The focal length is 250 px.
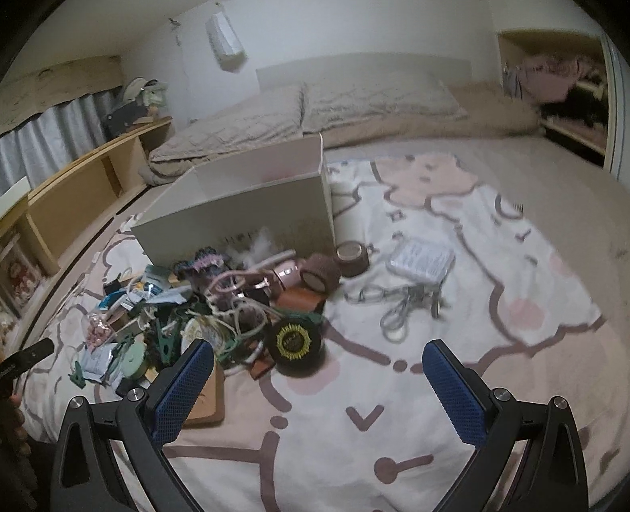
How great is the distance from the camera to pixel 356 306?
9.75 inches

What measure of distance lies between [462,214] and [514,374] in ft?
0.869

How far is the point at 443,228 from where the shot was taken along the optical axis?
0.320 meters

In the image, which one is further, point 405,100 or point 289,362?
point 405,100

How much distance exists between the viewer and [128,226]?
0.561m

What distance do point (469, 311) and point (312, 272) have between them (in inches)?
6.55

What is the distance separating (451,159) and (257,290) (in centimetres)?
52.3

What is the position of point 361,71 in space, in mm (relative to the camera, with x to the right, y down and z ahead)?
(213, -868, 911)

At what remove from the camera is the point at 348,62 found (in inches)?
37.30

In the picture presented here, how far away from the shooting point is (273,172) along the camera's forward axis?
515 mm

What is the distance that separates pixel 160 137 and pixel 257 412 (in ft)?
5.167

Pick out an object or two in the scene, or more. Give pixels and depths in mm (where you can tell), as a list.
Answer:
- brown tape roll (351, 257): 278 mm
- black round tin (295, 341): 202 mm
- clear case (422, 257)
- quilt (280, 113): 869 mm
- wooden plaque (209, 400): 170 mm
- white box (245, 211): 291 mm

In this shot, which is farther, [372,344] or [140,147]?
[140,147]

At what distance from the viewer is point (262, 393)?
0.186 metres

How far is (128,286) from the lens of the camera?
0.309 meters

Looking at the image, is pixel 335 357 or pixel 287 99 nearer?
pixel 335 357

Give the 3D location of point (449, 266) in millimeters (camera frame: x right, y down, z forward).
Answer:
(157, 11, 260)

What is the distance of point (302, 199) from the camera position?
28.3cm
